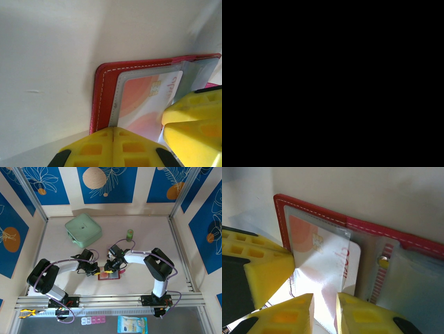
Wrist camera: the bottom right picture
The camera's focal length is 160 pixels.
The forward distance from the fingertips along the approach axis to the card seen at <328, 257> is 0.7 cm.
